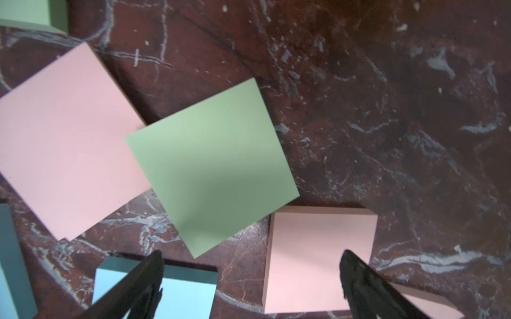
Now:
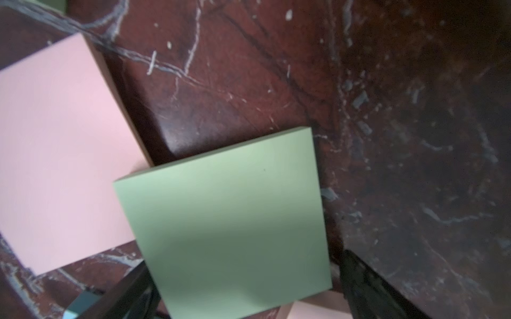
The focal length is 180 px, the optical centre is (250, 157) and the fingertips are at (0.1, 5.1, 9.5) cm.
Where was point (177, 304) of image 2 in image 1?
[191, 235]
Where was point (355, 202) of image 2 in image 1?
[302, 130]
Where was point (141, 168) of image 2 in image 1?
[143, 127]
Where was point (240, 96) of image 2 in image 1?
[203, 69]
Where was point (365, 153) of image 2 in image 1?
[299, 93]
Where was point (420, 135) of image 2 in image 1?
[332, 72]
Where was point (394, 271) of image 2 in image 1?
[345, 179]
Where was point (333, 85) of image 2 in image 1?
[265, 49]
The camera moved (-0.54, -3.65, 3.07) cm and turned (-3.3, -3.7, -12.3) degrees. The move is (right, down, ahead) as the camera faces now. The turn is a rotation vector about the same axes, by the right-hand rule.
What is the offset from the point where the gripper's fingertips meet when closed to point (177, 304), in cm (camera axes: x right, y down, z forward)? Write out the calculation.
Same point in image 1: (191, 235)
Lens distortion: small
With the camera's turn undone = (191, 235) rotated by (3.3, 3.7, 12.3) degrees = (191, 209)
Parallax in y = 209 - 304 = -95 px
Pixels from centre = 209 - 157 = 52 px
Depth = (focal length * move down - pixels from centre * move ahead) / parallax = (180 * (-3.65) - 52 * 3.07) / (-95) = (-657 - 159.64) / (-95) = -816.64 / (-95) = 8.6 cm
Right of the camera ~ -3.5 cm
Down from the camera ~ 6.6 cm
From the fingertips = (right, down, depth) - fingertips = (-3.5, 6.6, 8.6) - (0.1, 5.1, 9.5) = (-3.6, 1.5, -0.9) cm
Is that point where the fingertips would close? maybe
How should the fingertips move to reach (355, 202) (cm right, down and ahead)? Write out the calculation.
Same point in image 1: (302, 130)
Lens distortion: small, but non-square pixels can throw off triangulation
Estimated depth ~ 9.0 cm
Right of the camera ~ 5.2 cm
Down from the camera ~ 2.1 cm
From the fingertips = (right, down, depth) - fingertips = (5.2, 2.1, 9.0) - (0.1, 5.1, 9.5) = (5.1, -3.0, -0.5) cm
Is that point where the fingertips would close? no
